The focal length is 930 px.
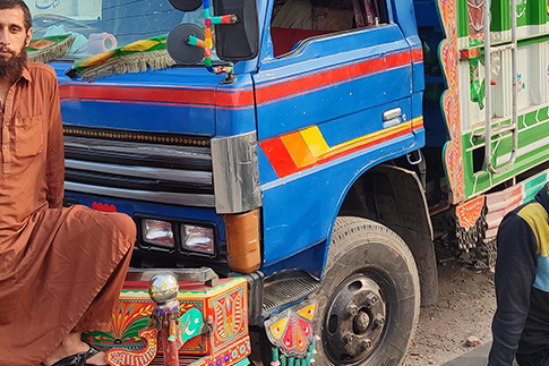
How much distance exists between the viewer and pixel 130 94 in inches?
146

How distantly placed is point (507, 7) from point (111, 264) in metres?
3.06

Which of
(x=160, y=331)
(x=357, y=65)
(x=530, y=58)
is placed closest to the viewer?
(x=160, y=331)

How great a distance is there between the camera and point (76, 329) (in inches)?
136

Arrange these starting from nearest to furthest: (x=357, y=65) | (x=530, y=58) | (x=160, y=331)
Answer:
(x=160, y=331), (x=357, y=65), (x=530, y=58)

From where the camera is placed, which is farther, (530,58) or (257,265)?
(530,58)

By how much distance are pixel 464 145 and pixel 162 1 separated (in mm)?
1940

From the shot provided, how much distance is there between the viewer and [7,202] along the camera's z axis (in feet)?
11.0

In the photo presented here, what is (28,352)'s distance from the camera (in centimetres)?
337

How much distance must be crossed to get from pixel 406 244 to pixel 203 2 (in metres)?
1.84

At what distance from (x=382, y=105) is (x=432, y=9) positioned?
0.77 m

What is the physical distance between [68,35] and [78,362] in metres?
1.49

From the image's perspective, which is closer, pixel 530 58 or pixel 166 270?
pixel 166 270

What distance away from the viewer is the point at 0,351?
132 inches

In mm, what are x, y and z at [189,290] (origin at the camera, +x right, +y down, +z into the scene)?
(-311, 393, 3456)

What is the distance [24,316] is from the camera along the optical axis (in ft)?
11.2

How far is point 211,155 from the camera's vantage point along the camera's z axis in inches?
139

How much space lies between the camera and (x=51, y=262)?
11.3 ft

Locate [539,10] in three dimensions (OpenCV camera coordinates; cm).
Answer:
(167, -109, 580)

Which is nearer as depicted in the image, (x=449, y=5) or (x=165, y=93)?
(x=165, y=93)

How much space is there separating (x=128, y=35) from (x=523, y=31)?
270 centimetres

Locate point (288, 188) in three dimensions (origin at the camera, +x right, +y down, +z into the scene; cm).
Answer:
(6, 2, 376)

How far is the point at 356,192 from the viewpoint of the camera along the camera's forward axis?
15.3ft
